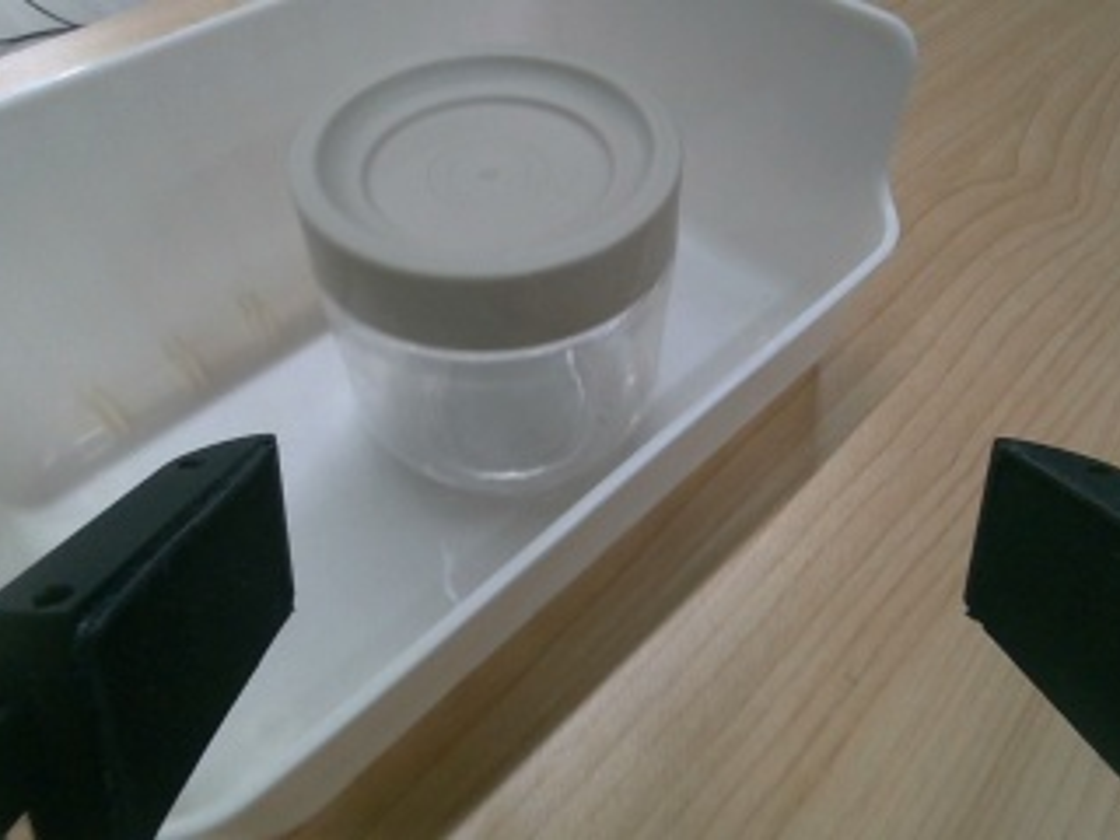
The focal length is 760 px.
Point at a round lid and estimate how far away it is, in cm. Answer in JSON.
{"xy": [484, 176], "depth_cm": 15.7}
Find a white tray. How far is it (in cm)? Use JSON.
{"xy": [71, 320], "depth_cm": 19.4}
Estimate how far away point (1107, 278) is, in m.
0.260
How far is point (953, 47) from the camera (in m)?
0.350
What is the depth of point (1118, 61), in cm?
34.1
